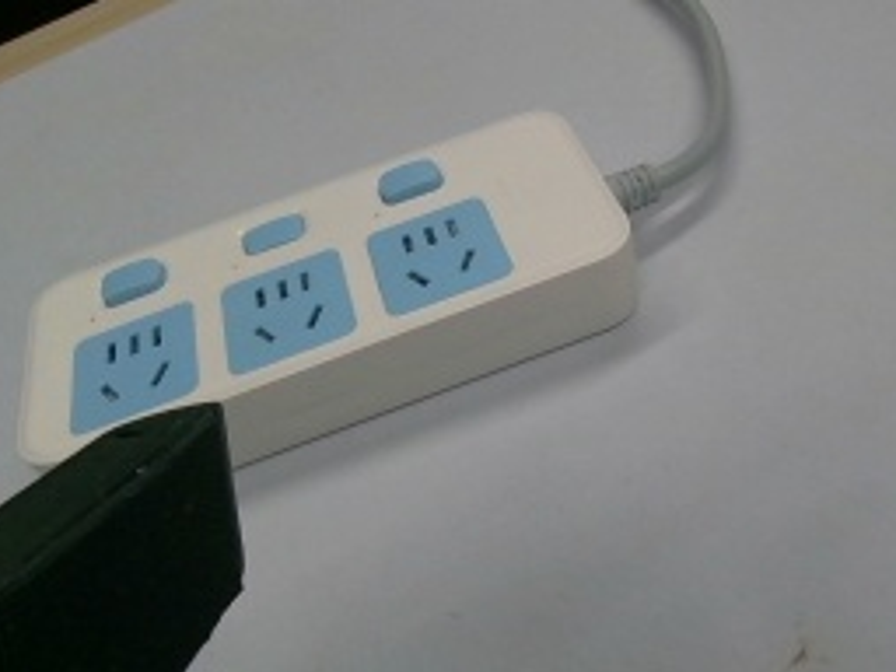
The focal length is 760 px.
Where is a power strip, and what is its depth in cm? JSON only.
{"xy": [439, 267], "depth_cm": 19.8}
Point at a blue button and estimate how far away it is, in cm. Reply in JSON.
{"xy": [411, 180], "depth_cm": 21.6}
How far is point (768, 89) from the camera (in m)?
0.26
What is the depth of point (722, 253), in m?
0.22
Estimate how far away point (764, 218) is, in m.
0.23
